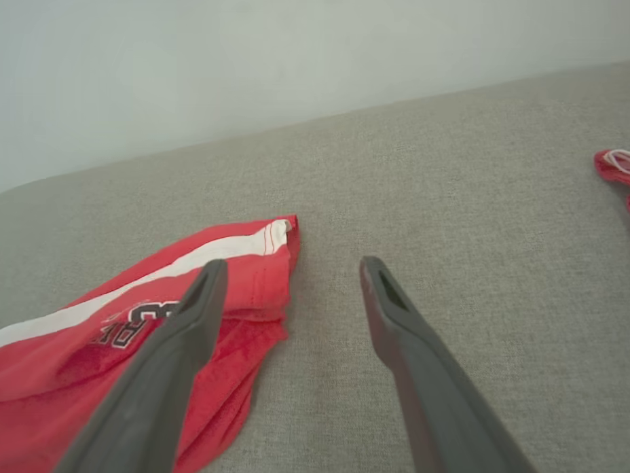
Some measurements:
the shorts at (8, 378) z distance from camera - 0.19 meters
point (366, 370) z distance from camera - 0.19 meters
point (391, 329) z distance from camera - 0.08 meters
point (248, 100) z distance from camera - 0.55 meters
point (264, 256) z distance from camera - 0.21 meters
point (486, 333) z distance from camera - 0.19 meters
